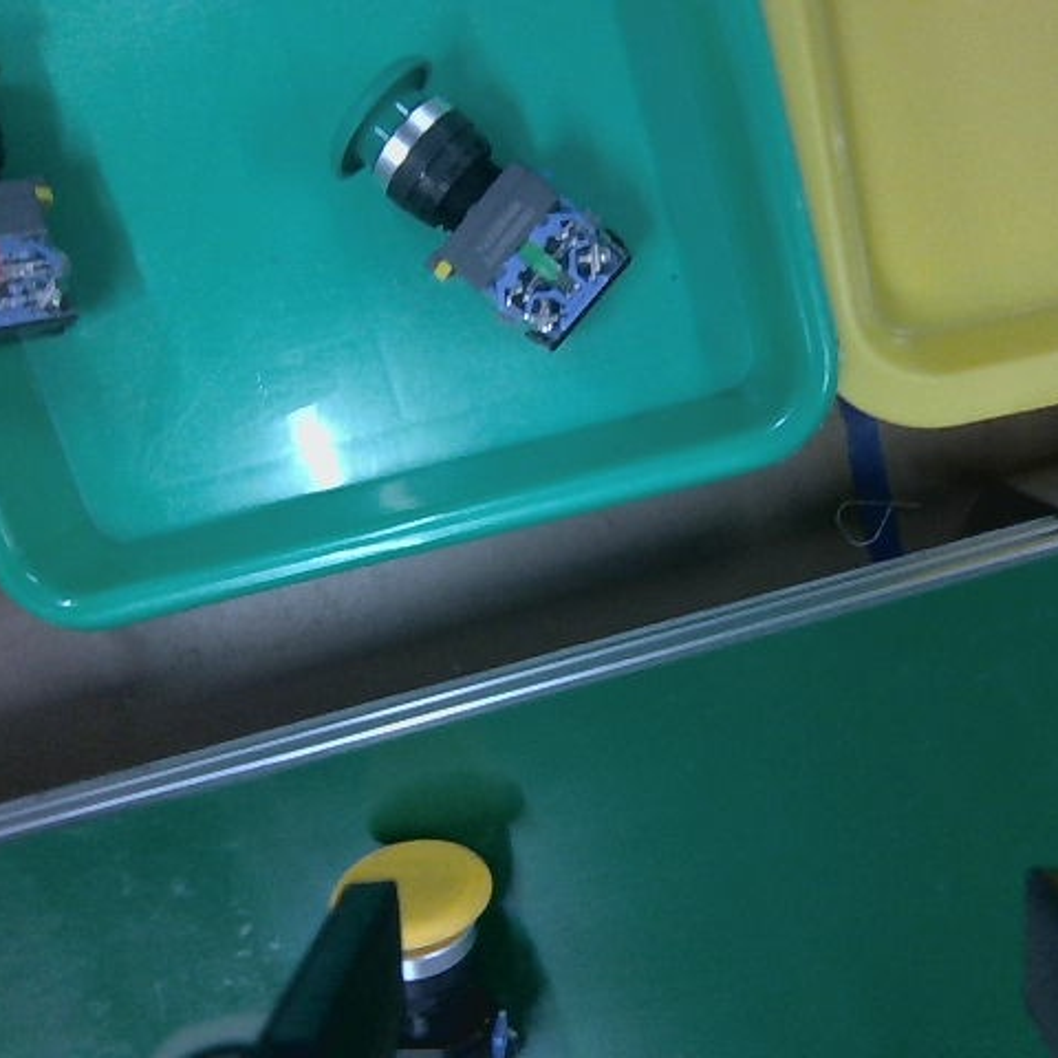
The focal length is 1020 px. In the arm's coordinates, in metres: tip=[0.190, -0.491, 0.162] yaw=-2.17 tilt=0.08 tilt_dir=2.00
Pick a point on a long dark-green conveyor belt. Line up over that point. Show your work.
Long dark-green conveyor belt: pixel (761, 843)
Where the gripper would land: (696, 699)
Offset right in the image ≈ 0.016 m
Offset up in the image ≈ -0.040 m
Image right, in the arm's axes = (cos(yaw), sin(yaw)) = (cos(-2.17), sin(-2.17)) = (-0.564, -0.826)
Image up, in the arm's axes = (-sin(yaw), cos(yaw)) = (0.826, -0.564)
Move = offset right × image right + offset up × image up = 0.016 × (-0.564, -0.826) + (-0.040) × (0.826, -0.564) = (-0.042, 0.009) m
New position = tip + move = (0.190, -0.491) + (-0.042, 0.009) = (0.148, -0.482) m
Length of the move = √((-0.042)² + 0.009²) = 0.043 m
Lined up before the move (within 0.02 m)? 0.043 ≥ 0.02, so no
